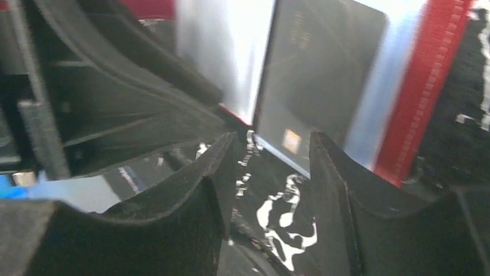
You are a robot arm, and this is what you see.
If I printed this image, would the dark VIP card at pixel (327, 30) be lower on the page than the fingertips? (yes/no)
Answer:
no
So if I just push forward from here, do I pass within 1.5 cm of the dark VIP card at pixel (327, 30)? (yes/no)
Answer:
no
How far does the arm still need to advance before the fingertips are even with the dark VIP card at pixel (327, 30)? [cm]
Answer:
3.8
